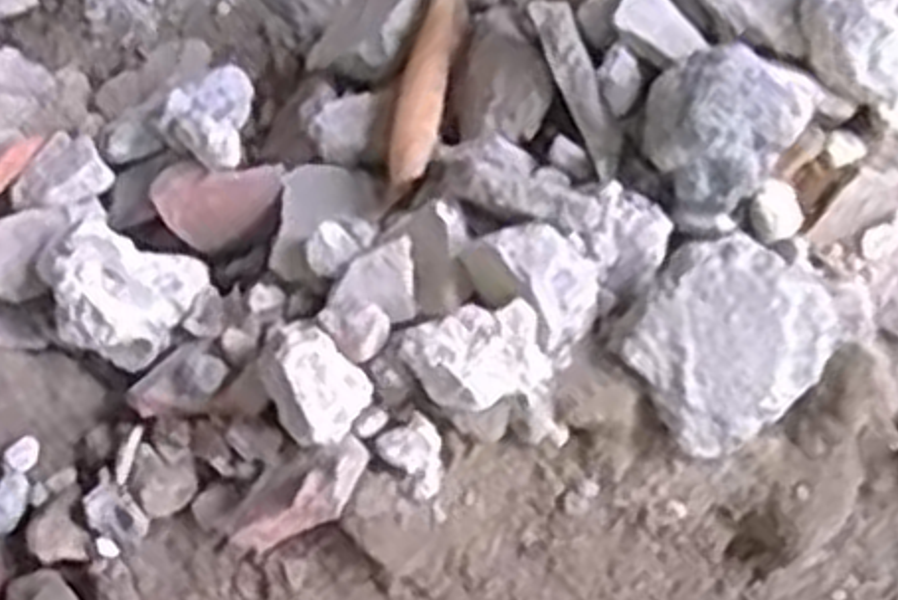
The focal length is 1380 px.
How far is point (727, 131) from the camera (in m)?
0.47
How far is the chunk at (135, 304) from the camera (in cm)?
55.6
